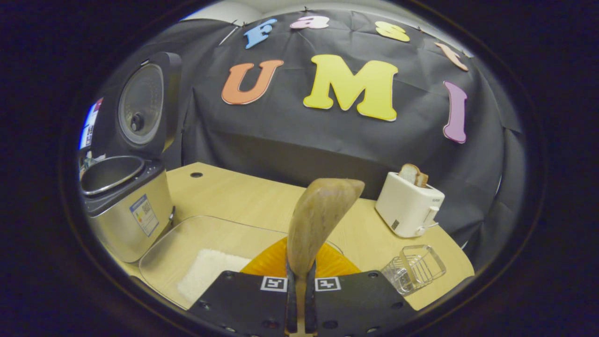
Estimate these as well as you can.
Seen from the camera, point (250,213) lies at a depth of 0.373 m.
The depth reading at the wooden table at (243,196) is 0.460 m.
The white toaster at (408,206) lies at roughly 0.311 m from the camera.
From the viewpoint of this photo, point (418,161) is 0.438 m away.
